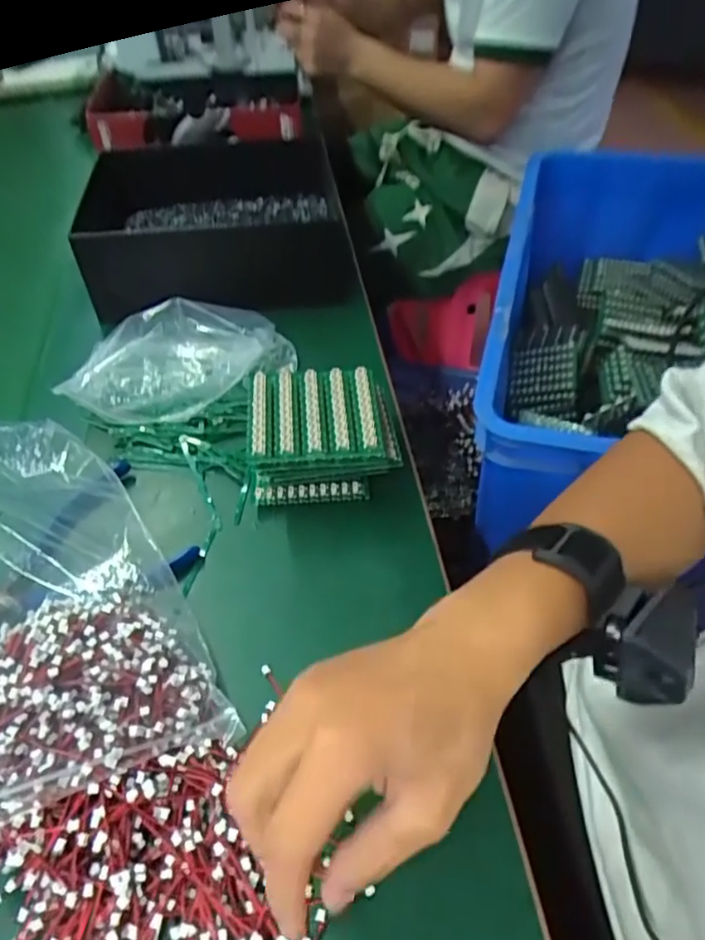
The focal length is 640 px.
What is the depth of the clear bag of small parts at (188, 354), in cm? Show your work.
Edge pixels: (82, 407), (266, 317)
Actual size ≈ 16.2 cm
Size in the image = √((266 − 82)² + (407 − 317)²) = 205 px
Depth = focal length × actual size ÷ size in the image = 640 × 16.2 ÷ 205 = 50.6 cm
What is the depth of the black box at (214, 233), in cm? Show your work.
Edge pixels: (70, 244), (343, 215)
Actual size ≈ 27.2 cm
Size in the image = √((343 − 70)² + (244 − 215)²) = 275 px
Depth = focal length × actual size ÷ size in the image = 640 × 27.2 ÷ 275 = 63.3 cm
